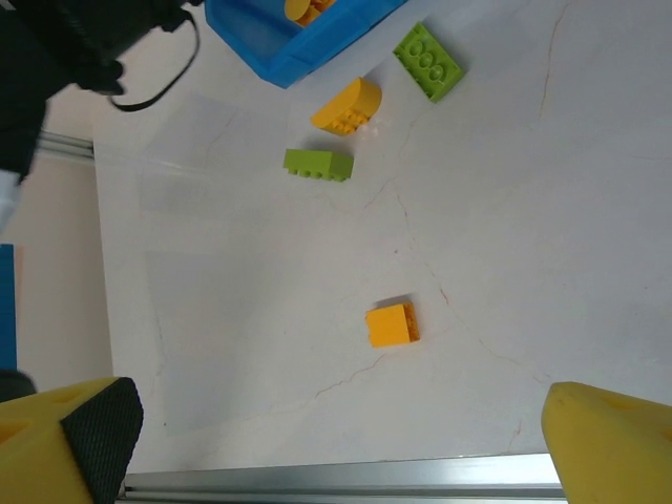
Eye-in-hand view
The vector from the lime green brick @ x=425, y=60 to the blue tray @ x=284, y=51 has a length of 13.4 centimetres.
The real width of the orange lego @ x=355, y=104 is roughly 3.3 centimetres.
From the image, the width of the lime green brick @ x=425, y=60 is estimated at 3.1 centimetres.
The overall length of the orange lego @ x=355, y=104 works out to 6.0 centimetres.
